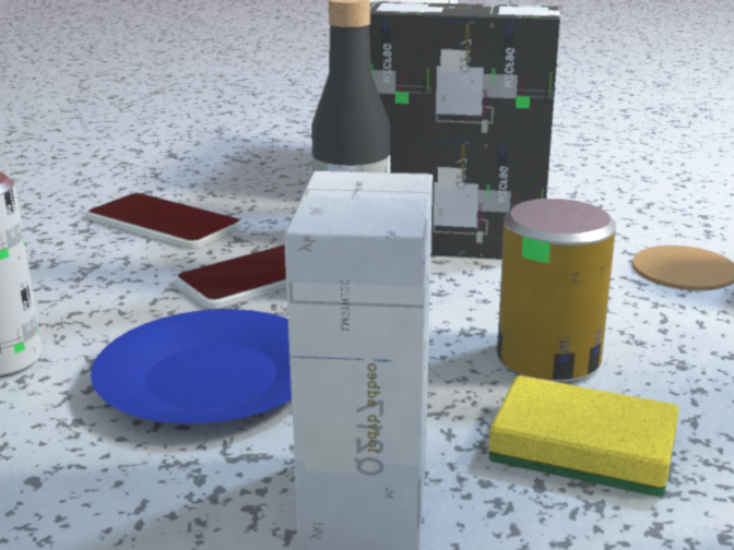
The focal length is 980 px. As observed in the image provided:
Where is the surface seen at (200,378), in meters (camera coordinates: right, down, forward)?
(-0.113, 0.070, 0.666)

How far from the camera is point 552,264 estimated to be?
62.3cm

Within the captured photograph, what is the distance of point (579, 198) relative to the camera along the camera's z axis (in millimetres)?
999

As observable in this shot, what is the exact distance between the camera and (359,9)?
69.9 cm

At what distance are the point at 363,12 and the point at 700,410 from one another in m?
0.360

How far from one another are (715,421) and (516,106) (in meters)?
0.310

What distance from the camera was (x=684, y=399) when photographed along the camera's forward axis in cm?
64.2

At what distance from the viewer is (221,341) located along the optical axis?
0.711m

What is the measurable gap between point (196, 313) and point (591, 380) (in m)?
0.290

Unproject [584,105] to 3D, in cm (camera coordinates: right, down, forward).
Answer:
(30.0, -23.4, 133.8)

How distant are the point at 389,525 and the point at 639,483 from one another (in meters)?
0.153

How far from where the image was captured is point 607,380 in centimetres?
66.6

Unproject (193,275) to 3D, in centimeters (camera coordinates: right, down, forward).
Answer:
(-14.2, 0.0, 80.9)

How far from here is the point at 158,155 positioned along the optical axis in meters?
1.134

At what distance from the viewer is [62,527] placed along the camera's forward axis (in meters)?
0.531

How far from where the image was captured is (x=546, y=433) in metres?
0.564
